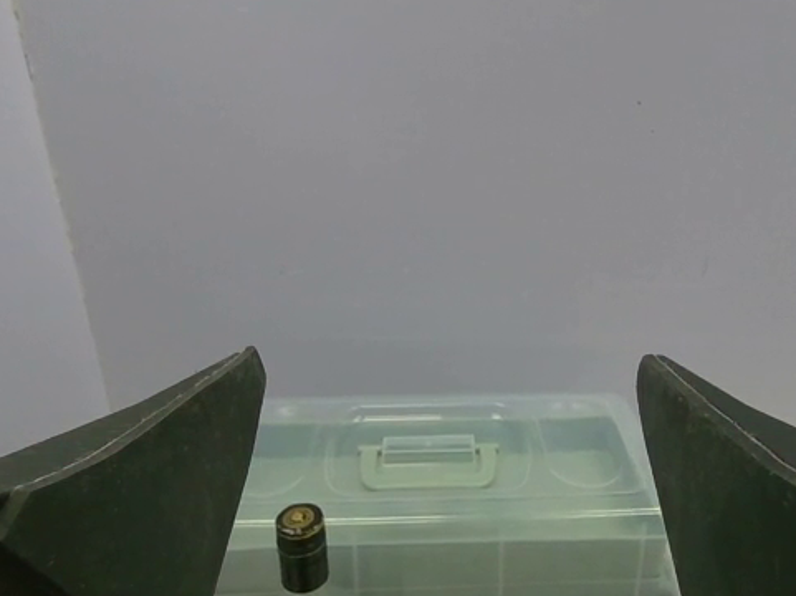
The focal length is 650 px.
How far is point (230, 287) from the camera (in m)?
0.68
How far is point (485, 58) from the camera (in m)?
0.60
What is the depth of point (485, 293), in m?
0.69
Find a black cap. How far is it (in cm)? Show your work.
Location: (298, 523)
Opposite edges: (299, 504), (305, 591)
Size in the image = √((305 − 299)² + (591 − 504)²) = 87 px
True size ≈ 5.2 cm
Depth = focal length × true size / size in the image = 650 × 5.2 / 87 = 38.9 cm
